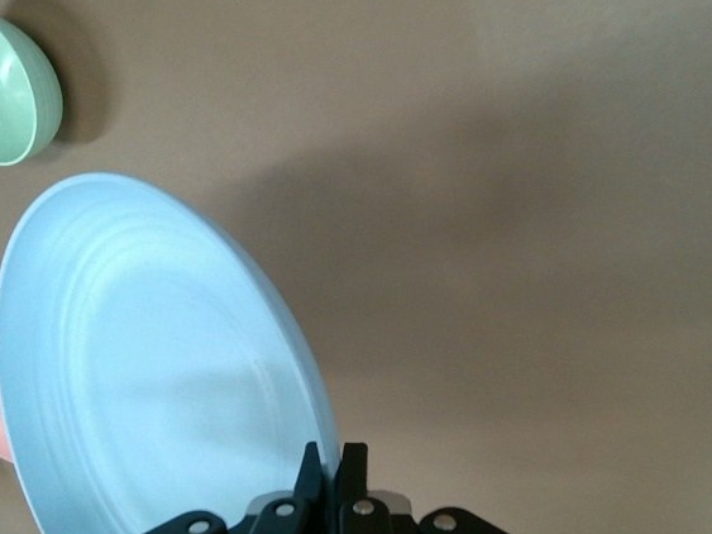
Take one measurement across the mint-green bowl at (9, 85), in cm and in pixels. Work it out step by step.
Real size ~ 12.2 cm
Opposite edges: (11, 24), (11, 163)
Apparent size = 163 - 24 = 139 px
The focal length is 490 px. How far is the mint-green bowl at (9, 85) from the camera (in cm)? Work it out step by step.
Depth = focal length * real size / apparent size = 490 * 12.2 / 139 = 43.0 cm
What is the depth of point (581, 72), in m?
0.332
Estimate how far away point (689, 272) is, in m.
0.360
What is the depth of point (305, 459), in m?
0.145
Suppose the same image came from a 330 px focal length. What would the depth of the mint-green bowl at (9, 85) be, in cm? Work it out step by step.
Depth = focal length * real size / apparent size = 330 * 12.2 / 139 = 29.0 cm
